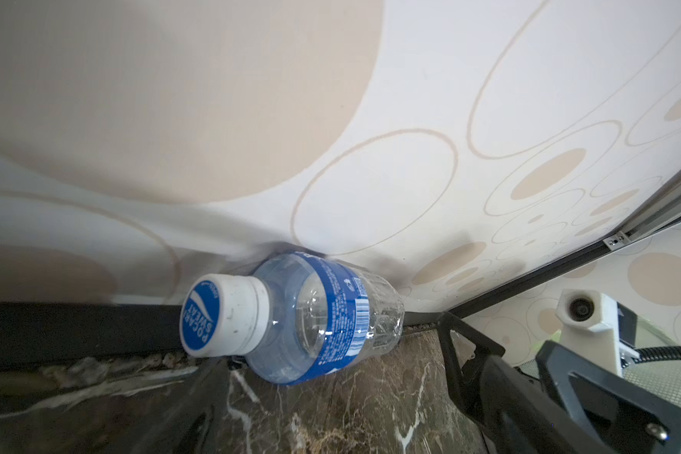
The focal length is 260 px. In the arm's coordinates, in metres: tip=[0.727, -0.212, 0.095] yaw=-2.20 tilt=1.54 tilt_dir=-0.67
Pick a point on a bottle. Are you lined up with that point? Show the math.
Bottle: pixel (314, 314)
Going straight down, the gripper lands at: (226, 433)
Offset right in the picture: about -0.007 m, ignoring height (the point only appears right of the landing spot because of the viewpoint)
Offset up in the picture: about 0.030 m
Picture right, in the arm's axes = (cos(yaw), sin(yaw)) = (cos(-2.20), sin(-2.20)) = (-0.589, -0.808)
Picture up, in the arm's axes = (-sin(yaw), cos(yaw)) = (0.808, -0.589)
Move = offset right * picture right + offset up * picture up = -0.007 * (-0.589, -0.808) + 0.030 * (0.808, -0.589) = (0.028, -0.012) m
New position = tip + move = (0.727, -0.212) + (0.028, -0.012) = (0.755, -0.224) m
Length of the move = sqrt(0.028^2 + (-0.012)^2) = 0.030 m
Lined up (within 0.02 m)? 0.030 >= 0.02, so no
